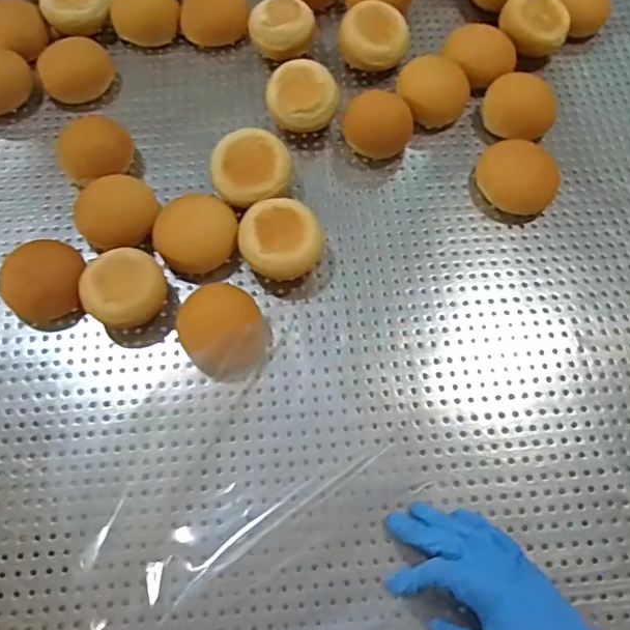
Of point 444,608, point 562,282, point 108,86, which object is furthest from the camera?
point 108,86

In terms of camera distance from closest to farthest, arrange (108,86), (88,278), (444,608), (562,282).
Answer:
(444,608) < (88,278) < (562,282) < (108,86)

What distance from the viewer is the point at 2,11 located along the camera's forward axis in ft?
2.237

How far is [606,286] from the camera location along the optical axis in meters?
0.605

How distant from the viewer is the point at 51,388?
0.555 meters

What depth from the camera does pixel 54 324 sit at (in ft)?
1.913

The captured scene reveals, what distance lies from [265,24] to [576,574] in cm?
64.1

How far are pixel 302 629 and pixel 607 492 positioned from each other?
28.6cm

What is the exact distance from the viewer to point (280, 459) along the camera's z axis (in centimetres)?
52.7

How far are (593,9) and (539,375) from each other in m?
0.480

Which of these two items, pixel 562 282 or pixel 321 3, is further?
pixel 321 3

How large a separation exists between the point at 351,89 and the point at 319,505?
484 mm

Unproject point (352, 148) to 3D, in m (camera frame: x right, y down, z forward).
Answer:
(0.042, -0.185, 0.658)

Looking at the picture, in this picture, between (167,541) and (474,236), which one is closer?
(167,541)

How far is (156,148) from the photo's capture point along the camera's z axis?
0.669 meters

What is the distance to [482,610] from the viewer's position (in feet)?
1.407

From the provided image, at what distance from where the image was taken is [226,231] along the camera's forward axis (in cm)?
61.4

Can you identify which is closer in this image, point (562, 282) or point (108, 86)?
point (562, 282)

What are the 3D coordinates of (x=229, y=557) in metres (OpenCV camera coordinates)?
(-0.072, 0.205, 0.496)

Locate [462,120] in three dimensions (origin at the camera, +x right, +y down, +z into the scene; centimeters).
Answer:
(17.1, -22.5, 68.6)

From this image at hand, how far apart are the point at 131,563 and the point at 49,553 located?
7.1cm

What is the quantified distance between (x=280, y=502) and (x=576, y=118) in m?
0.554

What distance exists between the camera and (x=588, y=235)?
631 mm
